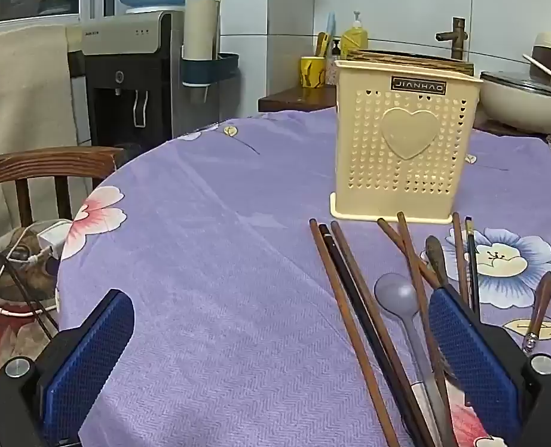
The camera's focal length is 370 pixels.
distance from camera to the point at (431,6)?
Depth: 1044mm.
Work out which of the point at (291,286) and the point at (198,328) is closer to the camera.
The point at (198,328) is in front.
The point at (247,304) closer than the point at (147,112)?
Yep.
